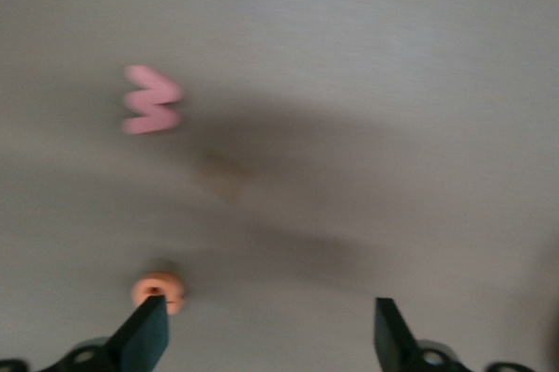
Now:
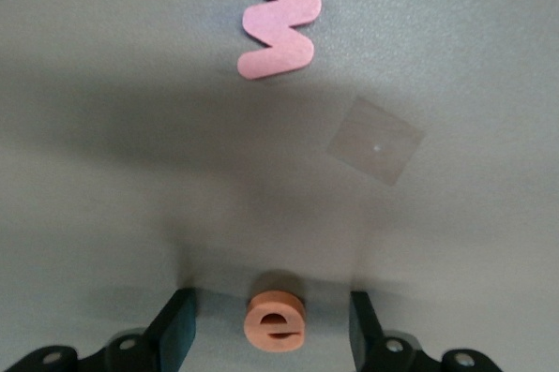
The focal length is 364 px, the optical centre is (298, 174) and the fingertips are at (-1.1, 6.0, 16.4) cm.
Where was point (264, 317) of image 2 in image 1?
[145, 289]
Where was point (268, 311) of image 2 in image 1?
[148, 284]
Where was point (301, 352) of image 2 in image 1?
[180, 317]
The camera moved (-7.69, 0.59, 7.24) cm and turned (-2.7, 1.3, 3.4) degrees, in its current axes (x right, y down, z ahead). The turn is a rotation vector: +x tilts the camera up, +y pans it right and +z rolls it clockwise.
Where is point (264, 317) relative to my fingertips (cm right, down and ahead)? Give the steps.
Match in image 1: (145, 289)
Lens distortion: small
Without the rotation = (145, 289) rotated by (2.7, -1.3, -3.4) degrees = (144, 280)
Parallax in x = 144 - 264 = -120 px
Pixels from centre = 144 - 298 = -154 px
Depth = (focal length * move right - pixels from centre * move ahead) / parallax = (364 * (-7.69) - (-154) * 7.24) / (-120) = (-2799.16 - (-1114.96)) / (-120) = -1684.2 / (-120) = 14.0 cm
Right of the camera = (x - centre x) * depth / focal length = (264 - 298) * 14.0 / 364 = -1.3 cm
Down from the camera = (y - centre y) * depth / focal length = (317 - 174) * 14.0 / 364 = 5.5 cm
From the fingertips = (right, down, depth) - fingertips = (-1.3, 5.5, 14.0) - (-1.1, 6.0, 16.4) = (-0.2, -0.5, -2.4) cm
Would closing now pinch that exact spot? yes
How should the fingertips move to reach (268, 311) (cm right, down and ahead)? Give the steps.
Match in image 1: (148, 284)
Lens distortion: small
Without the rotation = (148, 284) rotated by (2.7, -1.3, -3.4) degrees = (147, 275)
Parallax in x = 147 - 268 = -121 px
Pixels from centre = 147 - 298 = -151 px
Depth = (focal length * move right - pixels from centre * move ahead) / parallax = (364 * (-7.69) - (-151) * 7.24) / (-121) = (-2799.16 - (-1093.24)) / (-121) = -1705.92 / (-121) = 14.1 cm
Right of the camera = (x - centre x) * depth / focal length = (268 - 298) * 14.1 / 364 = -1.2 cm
Down from the camera = (y - centre y) * depth / focal length = (311 - 174) * 14.1 / 364 = 5.3 cm
From the fingertips = (right, down, depth) - fingertips = (-1.2, 5.3, 14.1) - (-1.1, 6.0, 16.4) = (-0.1, -0.7, -2.3) cm
Would closing now pinch that exact spot? yes
